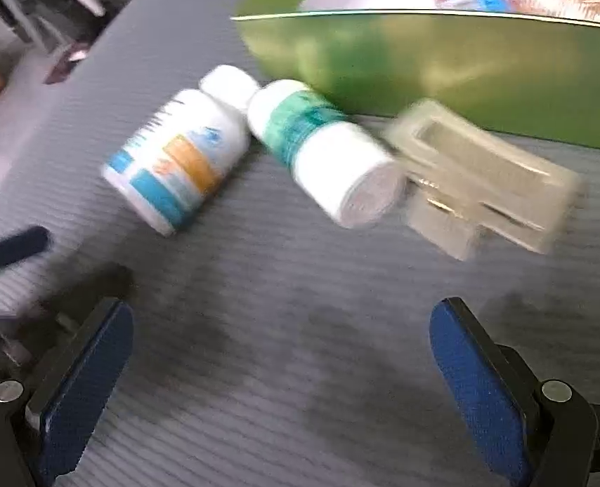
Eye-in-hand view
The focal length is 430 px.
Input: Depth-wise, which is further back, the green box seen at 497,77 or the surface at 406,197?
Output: The surface at 406,197.
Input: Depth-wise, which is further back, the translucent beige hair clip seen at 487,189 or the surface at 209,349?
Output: The surface at 209,349.
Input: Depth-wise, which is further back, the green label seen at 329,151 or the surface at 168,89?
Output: The surface at 168,89.
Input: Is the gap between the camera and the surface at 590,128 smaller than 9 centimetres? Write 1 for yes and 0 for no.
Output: 0
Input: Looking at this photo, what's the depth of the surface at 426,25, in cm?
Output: 15.2 centimetres.
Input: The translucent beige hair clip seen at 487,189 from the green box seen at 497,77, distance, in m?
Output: 0.050 metres.
